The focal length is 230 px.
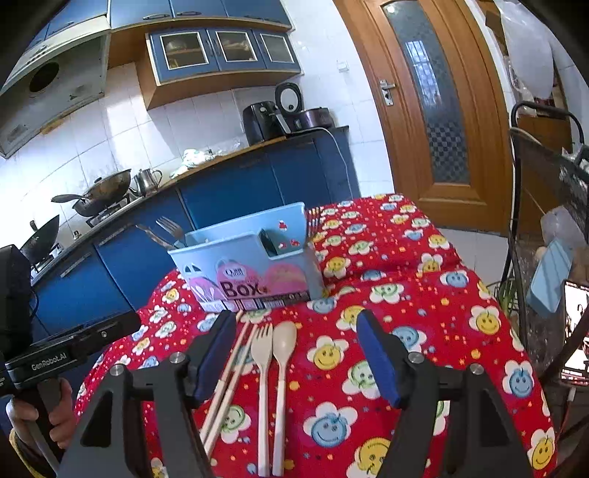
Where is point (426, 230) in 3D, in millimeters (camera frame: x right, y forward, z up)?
(214, 324, 41)

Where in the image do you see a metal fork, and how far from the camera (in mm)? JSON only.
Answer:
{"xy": [170, 228], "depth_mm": 304}

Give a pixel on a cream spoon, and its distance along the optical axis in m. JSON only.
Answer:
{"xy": [283, 346], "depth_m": 0.212}

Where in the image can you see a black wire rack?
(517, 184)

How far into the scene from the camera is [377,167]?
1449 millimetres

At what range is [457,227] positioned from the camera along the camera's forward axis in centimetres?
123.1

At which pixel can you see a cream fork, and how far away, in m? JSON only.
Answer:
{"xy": [262, 353], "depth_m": 0.210}

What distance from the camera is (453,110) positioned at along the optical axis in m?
0.870

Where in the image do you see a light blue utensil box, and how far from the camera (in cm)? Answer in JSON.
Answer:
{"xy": [250, 265], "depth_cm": 25.8}

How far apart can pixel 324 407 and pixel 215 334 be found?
0.120m

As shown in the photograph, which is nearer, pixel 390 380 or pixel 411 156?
pixel 390 380

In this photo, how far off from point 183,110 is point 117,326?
146.6cm

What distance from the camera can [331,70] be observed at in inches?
46.74

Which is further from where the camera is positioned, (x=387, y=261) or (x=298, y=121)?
(x=298, y=121)

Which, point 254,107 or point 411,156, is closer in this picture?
point 254,107

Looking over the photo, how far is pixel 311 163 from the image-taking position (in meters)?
1.232

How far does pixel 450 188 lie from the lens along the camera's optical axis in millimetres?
1157

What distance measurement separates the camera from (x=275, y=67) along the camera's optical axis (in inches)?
44.77

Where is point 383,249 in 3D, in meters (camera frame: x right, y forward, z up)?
(0.130, 0.316, 0.009)

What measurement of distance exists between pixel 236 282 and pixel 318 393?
0.542 feet

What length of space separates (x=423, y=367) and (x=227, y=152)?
131.0 centimetres

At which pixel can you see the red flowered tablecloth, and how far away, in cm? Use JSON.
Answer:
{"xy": [423, 313], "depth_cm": 19.7}

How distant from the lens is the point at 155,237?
266 mm
